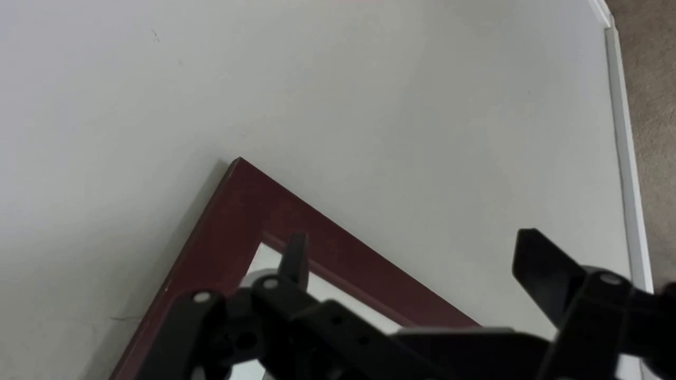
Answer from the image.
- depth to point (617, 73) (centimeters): 109.6
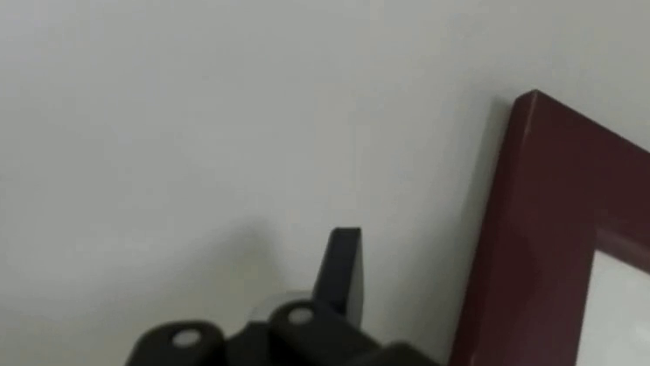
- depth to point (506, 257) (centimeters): 18.9
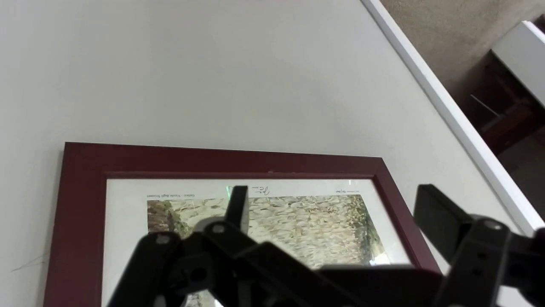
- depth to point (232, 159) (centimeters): 41.1
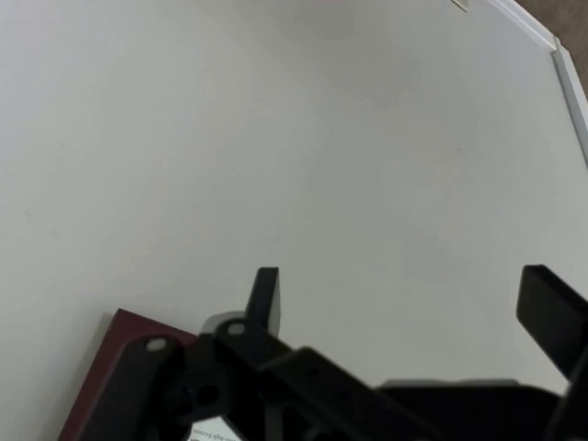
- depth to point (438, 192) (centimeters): 61.9
